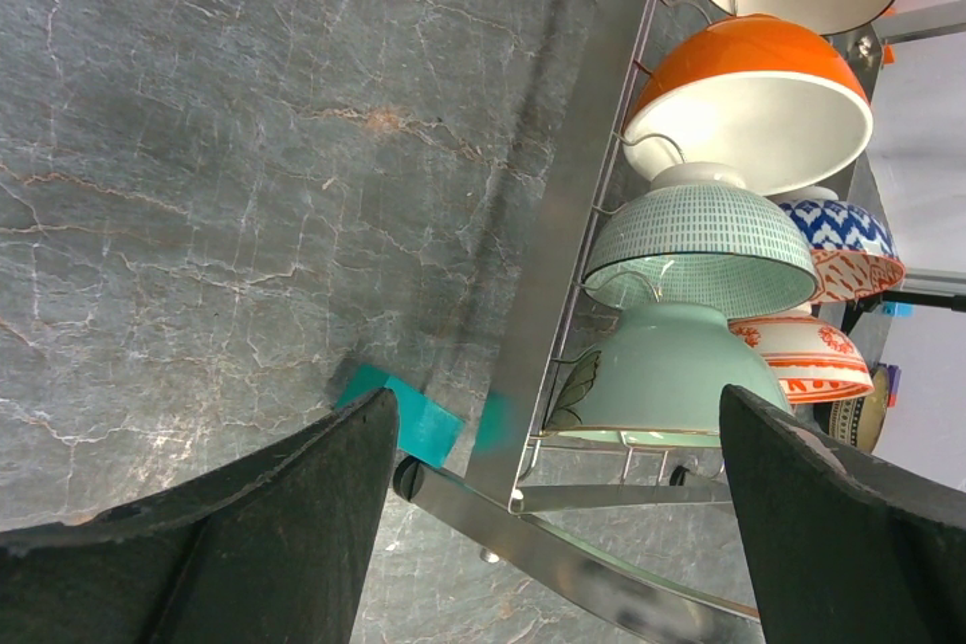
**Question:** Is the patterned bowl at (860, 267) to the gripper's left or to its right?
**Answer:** right

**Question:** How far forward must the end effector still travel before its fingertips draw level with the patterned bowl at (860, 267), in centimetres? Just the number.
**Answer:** 16.1

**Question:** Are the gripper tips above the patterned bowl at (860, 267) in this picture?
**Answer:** no

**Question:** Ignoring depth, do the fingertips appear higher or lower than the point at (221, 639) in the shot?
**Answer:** higher

